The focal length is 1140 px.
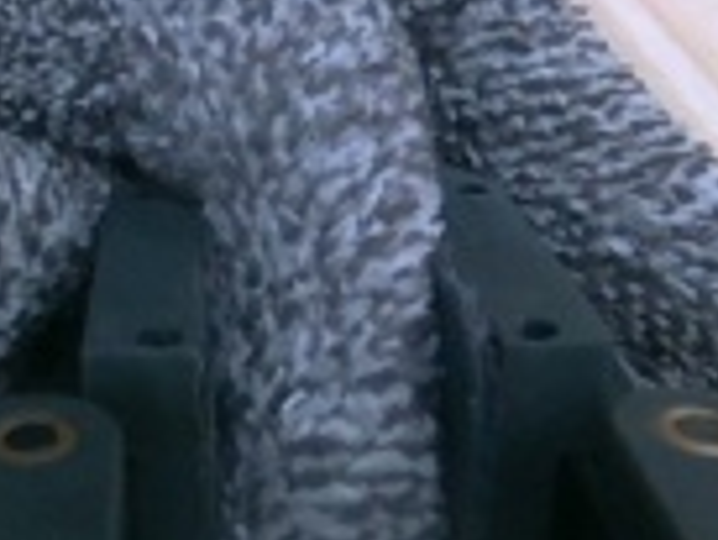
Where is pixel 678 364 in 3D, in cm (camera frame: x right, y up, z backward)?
(2.4, -0.7, -9.4)

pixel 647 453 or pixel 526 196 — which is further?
pixel 526 196

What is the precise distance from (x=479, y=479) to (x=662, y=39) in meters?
0.083

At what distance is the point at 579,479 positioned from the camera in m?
0.070

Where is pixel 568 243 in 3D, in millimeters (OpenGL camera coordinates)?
(15, 2, -89)

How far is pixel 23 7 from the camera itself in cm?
7.7

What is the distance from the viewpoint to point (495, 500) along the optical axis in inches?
2.77

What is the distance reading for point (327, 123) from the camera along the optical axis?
7.5cm

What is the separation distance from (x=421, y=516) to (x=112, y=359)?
21 mm

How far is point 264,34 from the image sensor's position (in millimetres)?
76

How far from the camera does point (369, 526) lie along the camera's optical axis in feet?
0.220

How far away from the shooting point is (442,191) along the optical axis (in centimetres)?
8.5

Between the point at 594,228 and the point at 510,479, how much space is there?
0.082 feet

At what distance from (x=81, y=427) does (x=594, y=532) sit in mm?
30

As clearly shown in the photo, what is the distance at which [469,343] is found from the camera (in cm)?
7.1

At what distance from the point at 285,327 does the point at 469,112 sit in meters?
0.027

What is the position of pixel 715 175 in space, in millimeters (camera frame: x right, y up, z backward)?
(26, 7, -89)

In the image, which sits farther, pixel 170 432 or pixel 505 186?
pixel 505 186

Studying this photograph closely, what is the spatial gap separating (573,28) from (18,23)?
42 mm

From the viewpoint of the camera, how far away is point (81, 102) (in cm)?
8.0
